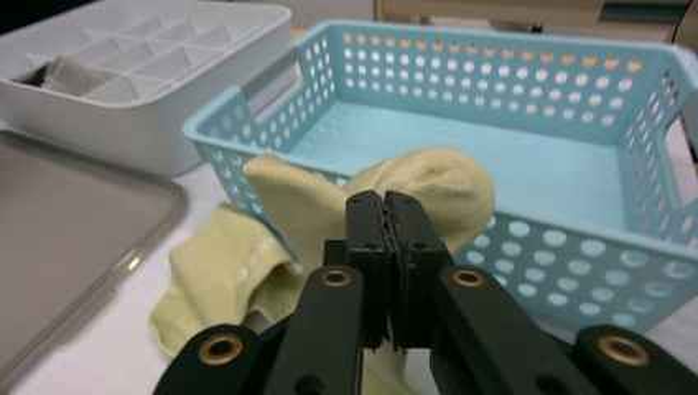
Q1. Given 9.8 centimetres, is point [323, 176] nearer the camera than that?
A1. nope

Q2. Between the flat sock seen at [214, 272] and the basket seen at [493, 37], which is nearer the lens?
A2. the flat sock

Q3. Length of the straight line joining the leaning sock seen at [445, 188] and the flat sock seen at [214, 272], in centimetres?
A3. ~16.1 centimetres

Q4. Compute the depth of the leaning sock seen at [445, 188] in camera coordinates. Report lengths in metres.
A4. ~0.112 metres

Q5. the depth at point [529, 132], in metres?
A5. ~0.328 metres

